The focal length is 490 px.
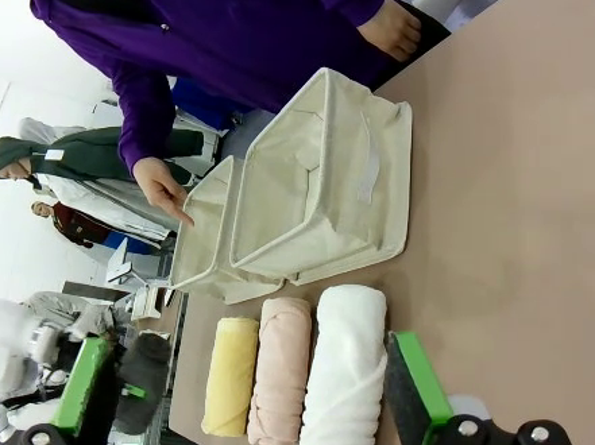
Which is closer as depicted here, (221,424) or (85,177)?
(221,424)

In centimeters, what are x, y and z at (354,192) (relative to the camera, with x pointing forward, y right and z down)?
(56.1, 6.6, -3.5)

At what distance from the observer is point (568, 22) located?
0.427m

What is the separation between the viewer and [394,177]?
604 millimetres

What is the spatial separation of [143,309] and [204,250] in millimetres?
1531

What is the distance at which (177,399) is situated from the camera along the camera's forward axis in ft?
3.858

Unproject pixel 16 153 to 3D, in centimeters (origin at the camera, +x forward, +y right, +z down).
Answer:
(217.0, -140.9, -35.3)

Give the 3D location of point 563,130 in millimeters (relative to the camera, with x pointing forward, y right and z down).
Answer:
(414, 254, -87)

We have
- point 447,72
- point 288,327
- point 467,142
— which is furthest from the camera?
point 288,327

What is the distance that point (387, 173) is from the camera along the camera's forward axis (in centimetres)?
60.2

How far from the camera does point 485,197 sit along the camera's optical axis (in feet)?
1.600

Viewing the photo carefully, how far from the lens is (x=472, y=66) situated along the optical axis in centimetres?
55.0

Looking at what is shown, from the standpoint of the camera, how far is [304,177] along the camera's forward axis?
0.842 metres

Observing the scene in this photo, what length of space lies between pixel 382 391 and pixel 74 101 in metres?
5.610

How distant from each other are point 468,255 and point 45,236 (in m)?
5.581

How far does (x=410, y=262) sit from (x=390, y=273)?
1.50 inches

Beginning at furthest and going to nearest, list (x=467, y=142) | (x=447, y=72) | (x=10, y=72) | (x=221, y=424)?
(x=10, y=72) > (x=221, y=424) > (x=447, y=72) > (x=467, y=142)

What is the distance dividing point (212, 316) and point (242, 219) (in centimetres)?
40.9

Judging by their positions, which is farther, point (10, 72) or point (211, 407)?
point (10, 72)

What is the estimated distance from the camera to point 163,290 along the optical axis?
7.409 ft

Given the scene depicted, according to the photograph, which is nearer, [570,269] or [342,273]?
[570,269]

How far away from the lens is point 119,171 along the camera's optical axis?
2011mm

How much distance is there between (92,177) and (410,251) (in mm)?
1814
